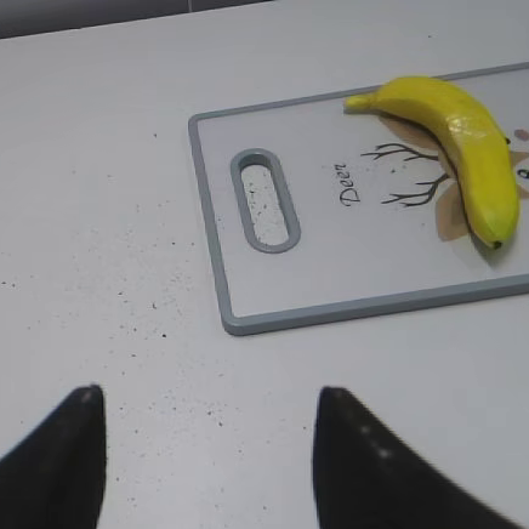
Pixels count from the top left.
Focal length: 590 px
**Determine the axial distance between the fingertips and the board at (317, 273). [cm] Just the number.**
29

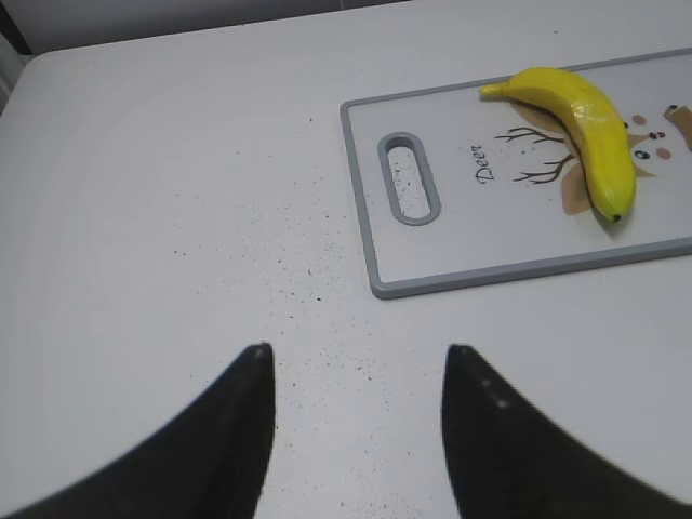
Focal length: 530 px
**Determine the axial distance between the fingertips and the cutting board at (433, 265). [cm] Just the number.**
28

